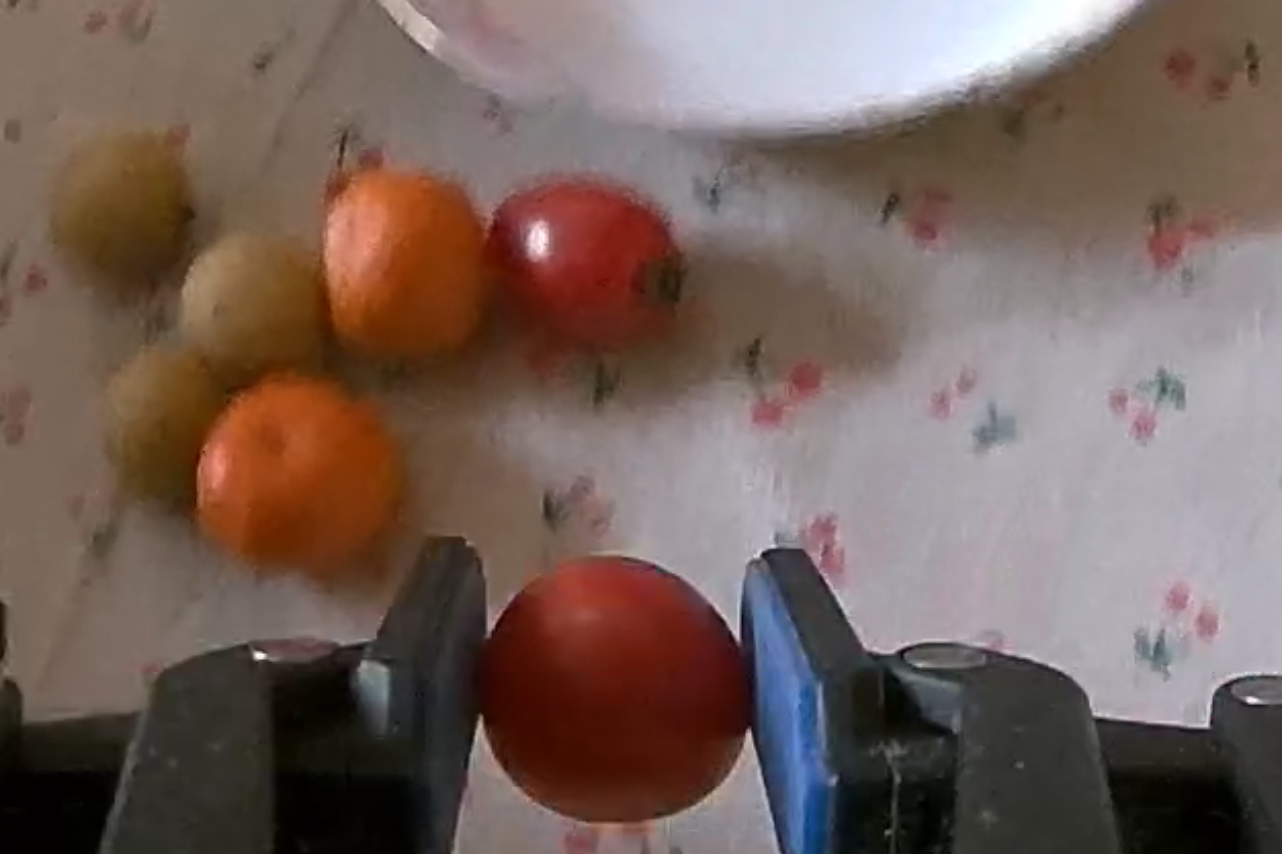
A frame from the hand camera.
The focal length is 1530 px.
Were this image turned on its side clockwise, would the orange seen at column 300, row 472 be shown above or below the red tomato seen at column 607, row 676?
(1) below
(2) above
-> (2) above
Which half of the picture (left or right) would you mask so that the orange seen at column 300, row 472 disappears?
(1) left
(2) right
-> (1) left
